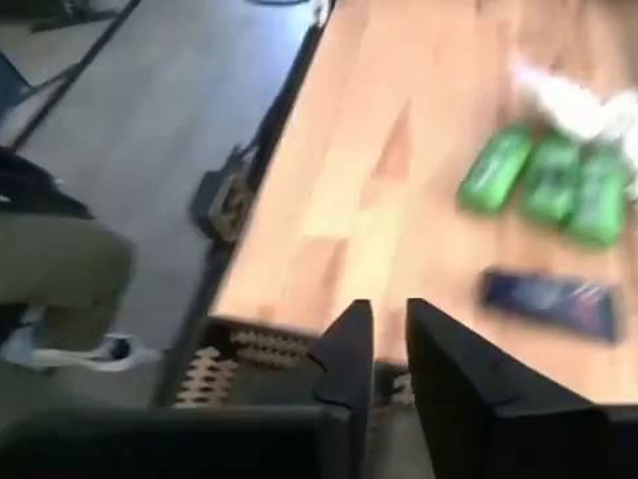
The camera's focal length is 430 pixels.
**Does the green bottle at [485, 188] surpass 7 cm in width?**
no

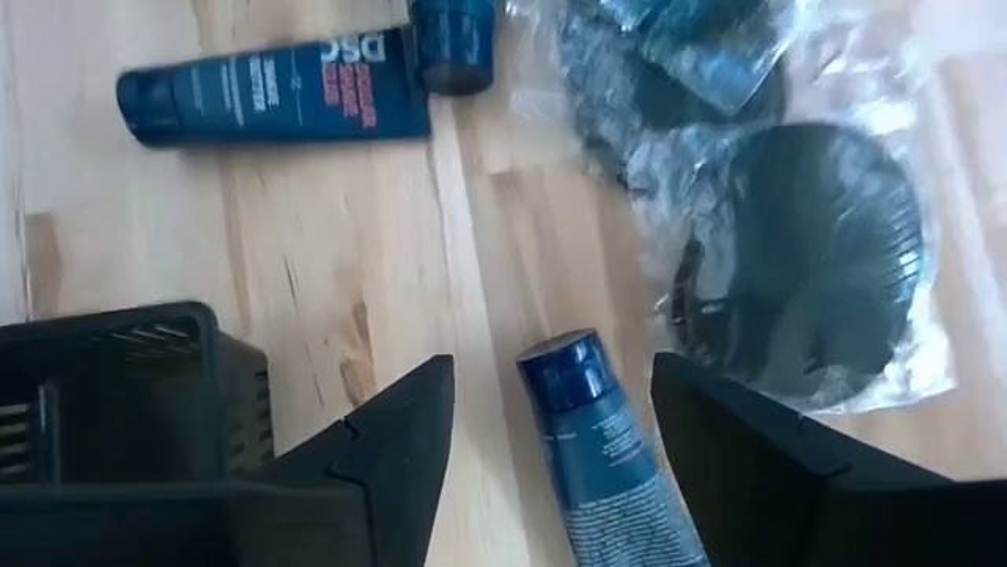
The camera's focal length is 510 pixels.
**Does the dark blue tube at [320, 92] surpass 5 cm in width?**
no

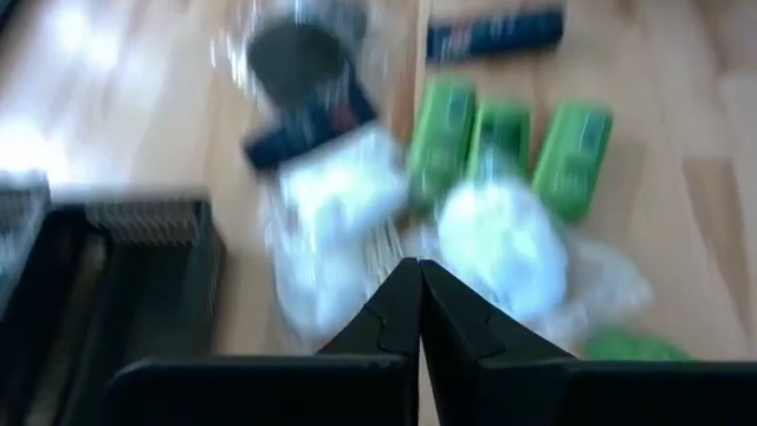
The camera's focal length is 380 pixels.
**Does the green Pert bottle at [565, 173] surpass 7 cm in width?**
no

